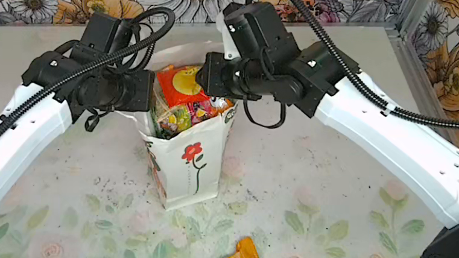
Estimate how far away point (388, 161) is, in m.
0.501
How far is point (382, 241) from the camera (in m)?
0.878
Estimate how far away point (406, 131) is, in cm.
48.6
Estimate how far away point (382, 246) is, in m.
0.877
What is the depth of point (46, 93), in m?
0.504
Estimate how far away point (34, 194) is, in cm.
92.9
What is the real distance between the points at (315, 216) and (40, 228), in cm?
54.0
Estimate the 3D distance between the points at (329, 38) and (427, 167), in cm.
16.5
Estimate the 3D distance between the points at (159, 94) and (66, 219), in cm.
32.1
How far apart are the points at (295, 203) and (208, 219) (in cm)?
18.3
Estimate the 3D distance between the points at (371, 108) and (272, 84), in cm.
11.4
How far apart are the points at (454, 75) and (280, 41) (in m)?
0.739
